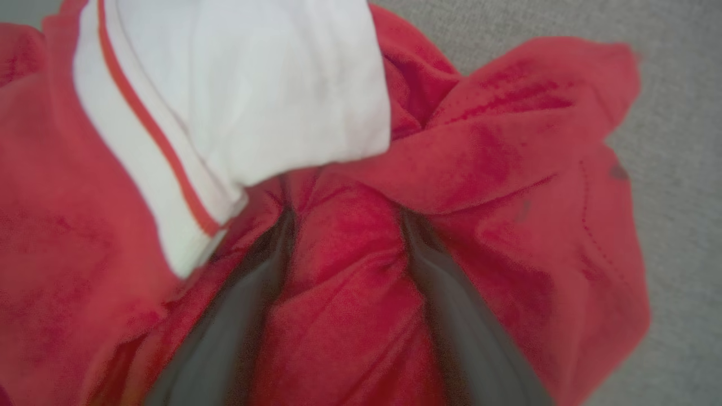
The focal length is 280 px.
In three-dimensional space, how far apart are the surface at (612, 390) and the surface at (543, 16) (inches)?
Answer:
Just about 5.6 in.
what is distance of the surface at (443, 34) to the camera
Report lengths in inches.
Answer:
4.0 in, roughly.
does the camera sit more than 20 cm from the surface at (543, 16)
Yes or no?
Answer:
no
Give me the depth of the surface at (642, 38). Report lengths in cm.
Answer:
The surface at (642, 38) sits about 9.7 cm away.
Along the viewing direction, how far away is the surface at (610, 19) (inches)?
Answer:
Close to 3.9 in.
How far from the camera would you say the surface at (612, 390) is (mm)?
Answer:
95 mm.
